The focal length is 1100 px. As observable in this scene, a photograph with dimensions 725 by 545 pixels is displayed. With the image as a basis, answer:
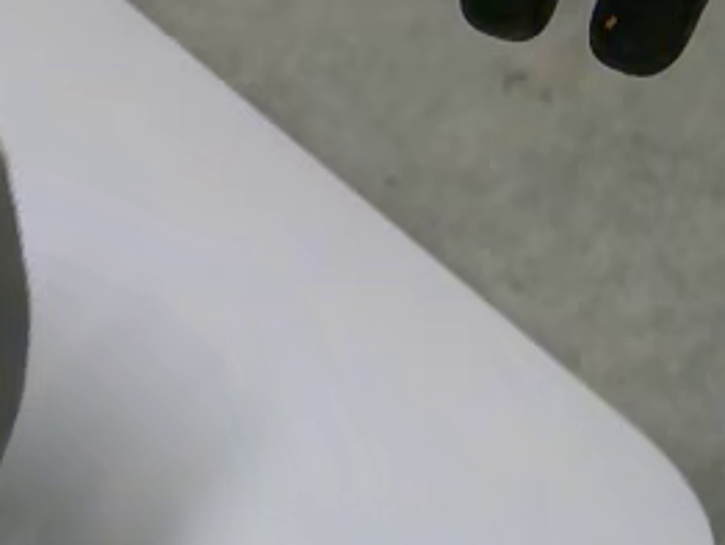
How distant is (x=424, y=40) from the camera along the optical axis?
0.608 metres

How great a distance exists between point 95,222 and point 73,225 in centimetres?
1.3

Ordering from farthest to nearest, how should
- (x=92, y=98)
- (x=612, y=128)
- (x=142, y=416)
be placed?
(x=612, y=128) → (x=92, y=98) → (x=142, y=416)

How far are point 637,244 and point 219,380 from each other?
0.327 meters

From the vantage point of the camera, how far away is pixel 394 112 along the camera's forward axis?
2.048 ft

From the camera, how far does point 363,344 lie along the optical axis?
491 millimetres

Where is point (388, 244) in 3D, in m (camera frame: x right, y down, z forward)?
(0.013, -0.016, 0.615)

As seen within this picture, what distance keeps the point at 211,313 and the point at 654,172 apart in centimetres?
30.5

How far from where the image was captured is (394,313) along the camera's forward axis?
542 mm

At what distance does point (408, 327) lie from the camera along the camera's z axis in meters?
0.541

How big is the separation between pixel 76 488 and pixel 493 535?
201 millimetres

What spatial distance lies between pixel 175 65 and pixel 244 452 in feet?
0.990

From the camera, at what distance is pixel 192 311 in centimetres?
40.5

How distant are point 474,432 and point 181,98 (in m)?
0.226

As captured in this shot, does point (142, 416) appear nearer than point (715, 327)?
Yes

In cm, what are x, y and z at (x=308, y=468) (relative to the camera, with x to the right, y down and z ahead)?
(-1.9, 6.7, 37.8)

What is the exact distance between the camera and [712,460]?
0.675 m

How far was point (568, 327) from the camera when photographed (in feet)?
2.156

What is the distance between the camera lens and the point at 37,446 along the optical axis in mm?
289

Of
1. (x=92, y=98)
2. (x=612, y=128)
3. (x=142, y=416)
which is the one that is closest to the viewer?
(x=142, y=416)

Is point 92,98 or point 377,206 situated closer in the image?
point 92,98

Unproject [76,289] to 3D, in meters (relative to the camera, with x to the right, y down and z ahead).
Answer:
(-0.097, 0.006, 0.362)

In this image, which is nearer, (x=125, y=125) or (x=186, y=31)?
(x=125, y=125)
